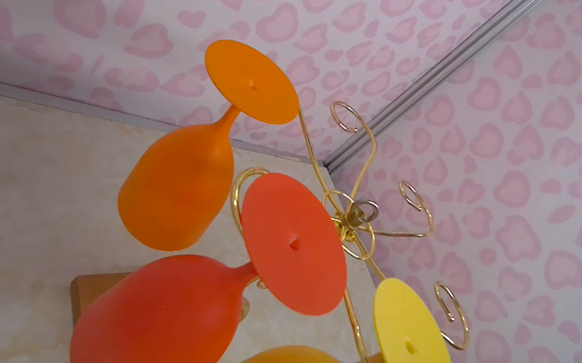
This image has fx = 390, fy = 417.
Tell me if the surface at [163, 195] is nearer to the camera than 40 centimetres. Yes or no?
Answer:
yes
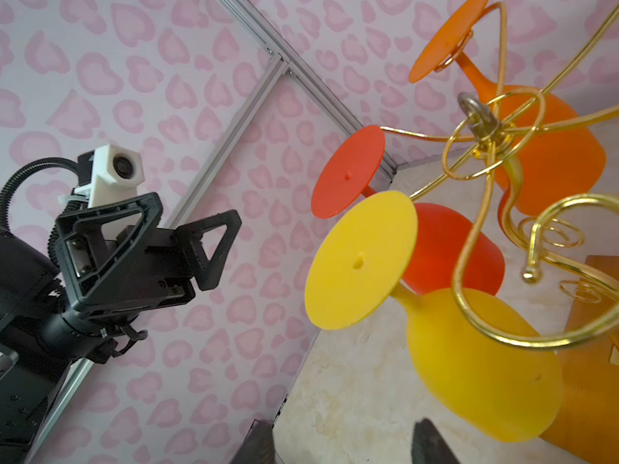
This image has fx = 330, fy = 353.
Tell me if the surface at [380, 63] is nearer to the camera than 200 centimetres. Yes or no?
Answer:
yes
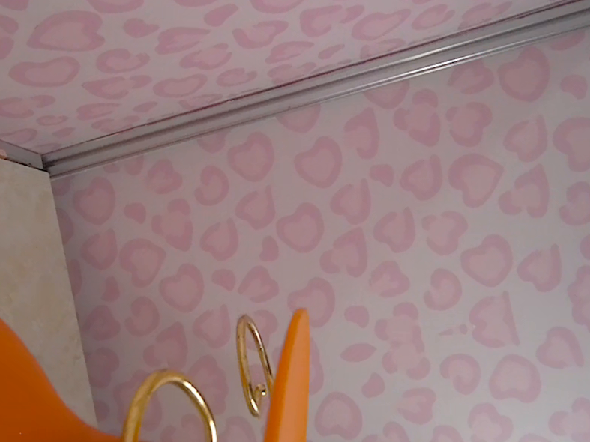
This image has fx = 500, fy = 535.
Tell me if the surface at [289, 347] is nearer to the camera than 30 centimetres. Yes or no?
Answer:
yes
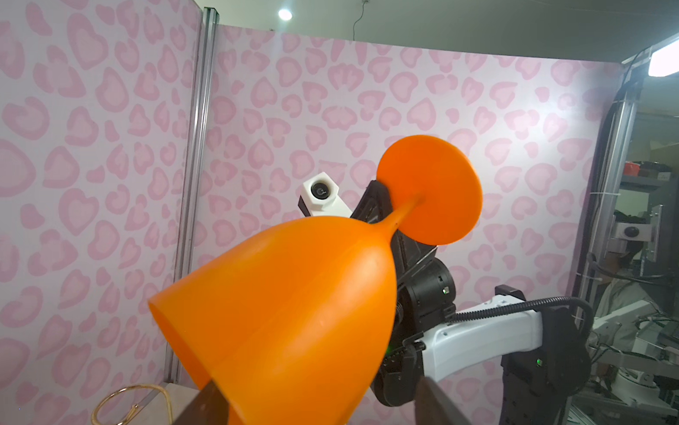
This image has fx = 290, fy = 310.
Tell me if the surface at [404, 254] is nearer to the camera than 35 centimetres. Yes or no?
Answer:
yes
